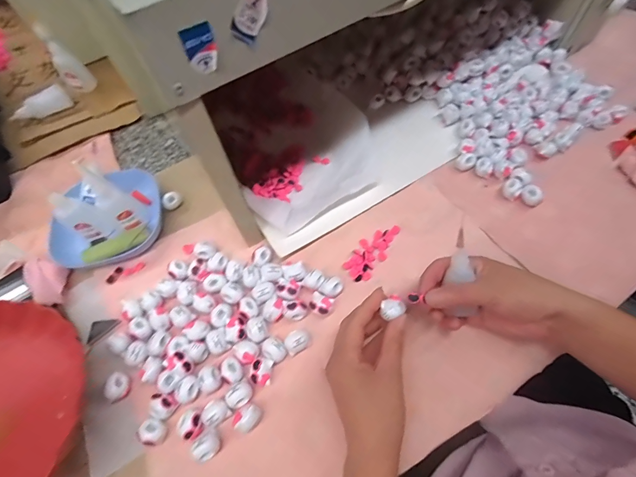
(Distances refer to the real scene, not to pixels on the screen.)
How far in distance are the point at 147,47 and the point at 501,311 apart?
34.7cm

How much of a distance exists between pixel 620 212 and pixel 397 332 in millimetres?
338

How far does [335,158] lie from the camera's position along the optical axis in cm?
44.0

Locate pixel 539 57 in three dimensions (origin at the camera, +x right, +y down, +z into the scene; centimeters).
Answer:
(34.8, -28.4, 51.0)

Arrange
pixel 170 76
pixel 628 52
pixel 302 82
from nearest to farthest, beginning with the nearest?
pixel 170 76
pixel 302 82
pixel 628 52

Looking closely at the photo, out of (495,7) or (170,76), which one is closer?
(170,76)

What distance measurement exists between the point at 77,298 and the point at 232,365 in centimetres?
22.0

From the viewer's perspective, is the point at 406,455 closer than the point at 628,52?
Yes

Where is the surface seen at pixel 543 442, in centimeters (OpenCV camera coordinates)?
(22.3, 20.2, 32.1)

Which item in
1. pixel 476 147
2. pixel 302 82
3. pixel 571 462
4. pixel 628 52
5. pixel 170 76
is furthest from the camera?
pixel 628 52

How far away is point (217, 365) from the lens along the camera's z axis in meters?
0.34

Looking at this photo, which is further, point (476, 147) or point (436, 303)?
point (476, 147)

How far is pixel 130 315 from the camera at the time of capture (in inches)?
14.37

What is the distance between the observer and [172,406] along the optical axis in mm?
320

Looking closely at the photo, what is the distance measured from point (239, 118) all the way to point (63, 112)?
0.32 meters

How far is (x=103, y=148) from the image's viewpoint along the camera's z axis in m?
0.50

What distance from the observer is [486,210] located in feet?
1.38

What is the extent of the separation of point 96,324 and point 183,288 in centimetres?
10.7

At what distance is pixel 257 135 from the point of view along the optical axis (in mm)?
483

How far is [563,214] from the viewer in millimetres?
408

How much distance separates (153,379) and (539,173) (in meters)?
0.53

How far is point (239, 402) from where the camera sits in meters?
0.31

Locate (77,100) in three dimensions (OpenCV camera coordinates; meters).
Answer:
(-0.419, -0.241, 0.567)
